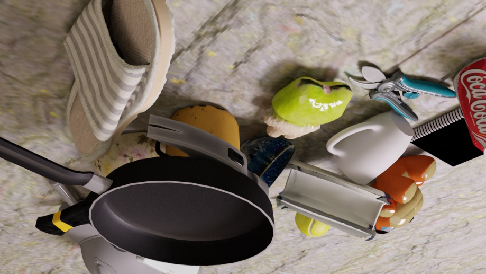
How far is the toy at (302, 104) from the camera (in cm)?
59.6
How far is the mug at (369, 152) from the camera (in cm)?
64.3
